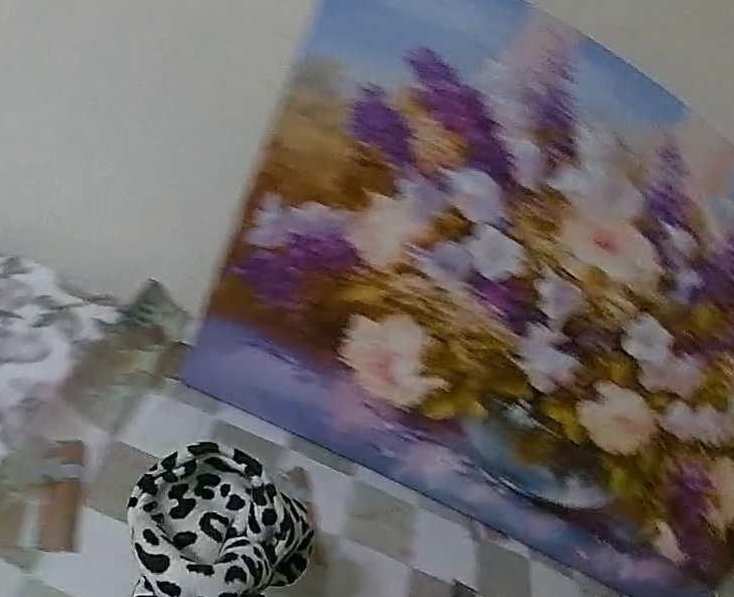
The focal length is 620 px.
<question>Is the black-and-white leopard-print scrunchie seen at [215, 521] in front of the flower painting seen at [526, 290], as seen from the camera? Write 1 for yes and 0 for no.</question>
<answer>1</answer>
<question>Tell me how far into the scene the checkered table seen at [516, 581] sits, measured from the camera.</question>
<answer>It's roughly 19.0 inches from the lens.</answer>
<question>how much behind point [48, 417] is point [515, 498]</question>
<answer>Depth difference is 5.0 inches.</answer>
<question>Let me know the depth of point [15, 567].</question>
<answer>Approximately 11.8 inches.</answer>
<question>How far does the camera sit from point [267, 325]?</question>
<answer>Maybe 19.0 inches.</answer>
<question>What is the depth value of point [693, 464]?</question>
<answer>19.7 inches, roughly.</answer>
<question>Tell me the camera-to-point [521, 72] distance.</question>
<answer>It's roughly 16.8 inches from the lens.</answer>
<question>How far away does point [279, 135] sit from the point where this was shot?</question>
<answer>It's 17.5 inches away.</answer>
